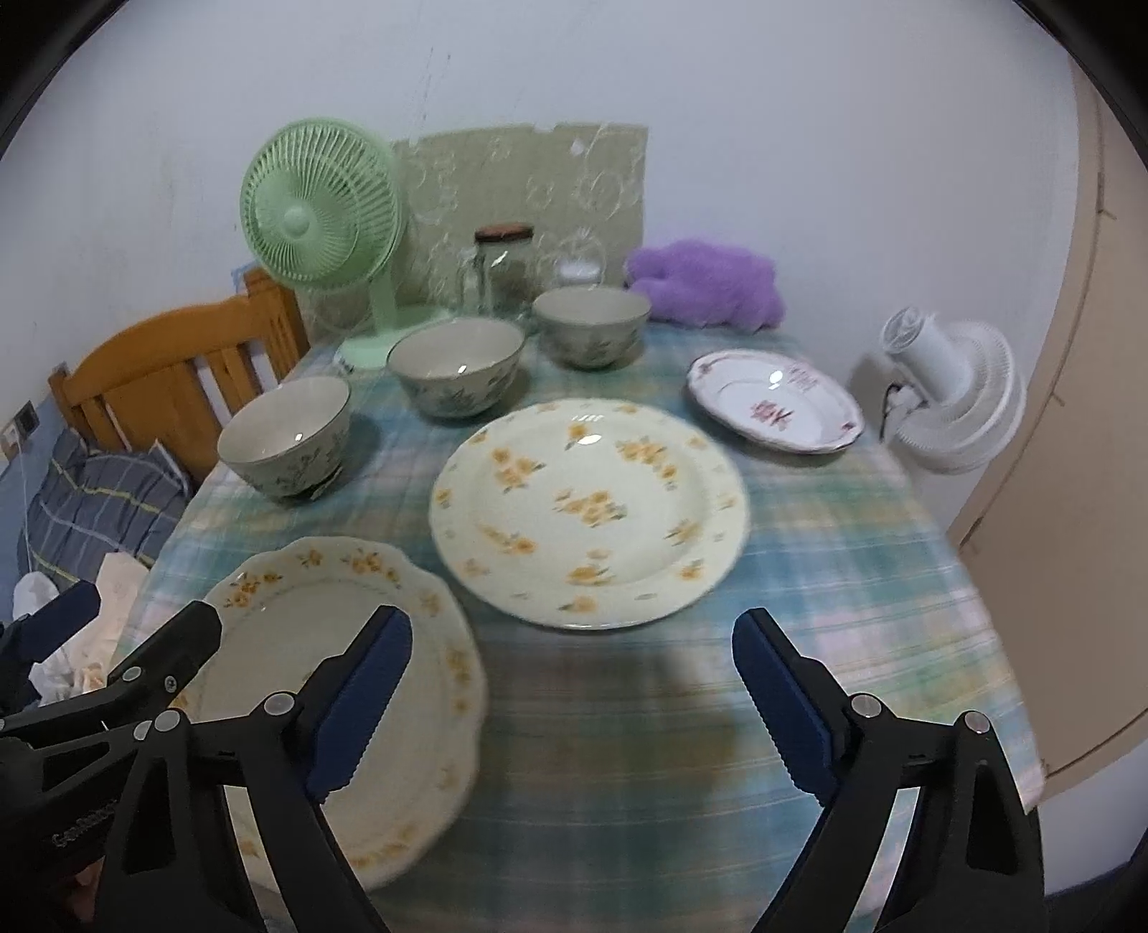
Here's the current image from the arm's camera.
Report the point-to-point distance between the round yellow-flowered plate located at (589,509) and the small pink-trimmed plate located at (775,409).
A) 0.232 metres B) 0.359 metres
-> A) 0.232 metres
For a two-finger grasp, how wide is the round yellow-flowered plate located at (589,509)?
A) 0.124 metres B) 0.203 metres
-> B) 0.203 metres
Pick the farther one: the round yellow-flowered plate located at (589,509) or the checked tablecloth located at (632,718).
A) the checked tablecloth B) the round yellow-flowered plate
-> B) the round yellow-flowered plate
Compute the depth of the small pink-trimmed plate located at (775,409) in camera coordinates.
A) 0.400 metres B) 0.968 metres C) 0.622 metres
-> A) 0.400 metres
